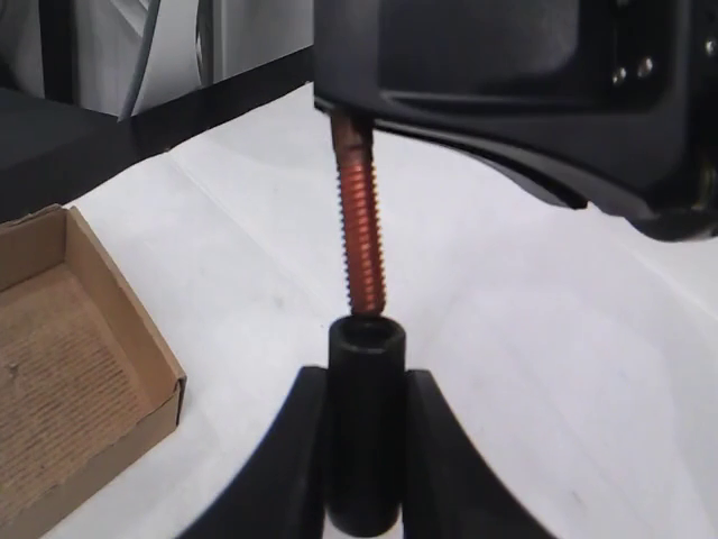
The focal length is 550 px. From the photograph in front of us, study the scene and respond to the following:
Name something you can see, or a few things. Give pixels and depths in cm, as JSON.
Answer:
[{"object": "box", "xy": [67, 371], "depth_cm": 30.1}, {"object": "black sleeve", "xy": [364, 427], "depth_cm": 10.2}, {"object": "copper bolt", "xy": [359, 225], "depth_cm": 10.6}]

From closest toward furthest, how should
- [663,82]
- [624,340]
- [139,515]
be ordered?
[663,82]
[139,515]
[624,340]

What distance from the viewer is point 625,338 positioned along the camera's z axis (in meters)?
0.417

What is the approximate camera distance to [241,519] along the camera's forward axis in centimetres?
7.2

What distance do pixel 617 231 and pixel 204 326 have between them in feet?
1.196

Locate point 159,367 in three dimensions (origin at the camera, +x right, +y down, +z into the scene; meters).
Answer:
(-0.102, 0.062, 0.284)

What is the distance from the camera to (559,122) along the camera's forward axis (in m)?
0.096

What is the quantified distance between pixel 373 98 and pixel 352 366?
48 mm

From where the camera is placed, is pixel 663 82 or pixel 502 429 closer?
pixel 663 82

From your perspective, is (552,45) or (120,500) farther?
(120,500)

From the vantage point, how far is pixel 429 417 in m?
0.096

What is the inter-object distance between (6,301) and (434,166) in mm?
331

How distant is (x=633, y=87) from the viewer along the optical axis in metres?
0.096

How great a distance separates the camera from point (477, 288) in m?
0.411

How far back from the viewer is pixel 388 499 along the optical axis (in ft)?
0.346

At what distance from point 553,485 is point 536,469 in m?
0.012

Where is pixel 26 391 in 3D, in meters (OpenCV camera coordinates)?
(-0.171, 0.075, 0.288)

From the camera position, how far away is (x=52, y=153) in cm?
40.5
